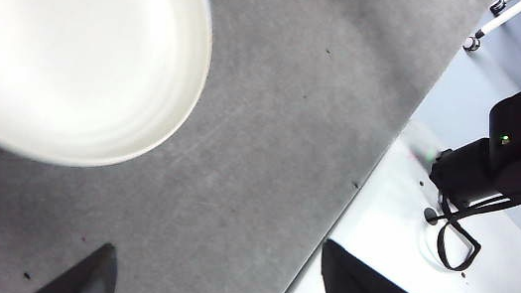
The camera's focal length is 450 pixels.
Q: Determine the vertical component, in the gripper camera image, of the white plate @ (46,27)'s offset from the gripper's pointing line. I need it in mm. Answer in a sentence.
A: Shift 41 mm up to line up.
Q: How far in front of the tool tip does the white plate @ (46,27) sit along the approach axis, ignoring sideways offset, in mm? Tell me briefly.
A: 196 mm ahead.
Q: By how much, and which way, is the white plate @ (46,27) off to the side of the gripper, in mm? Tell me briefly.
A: Roughly 114 mm to the left for the white plate @ (46,27).
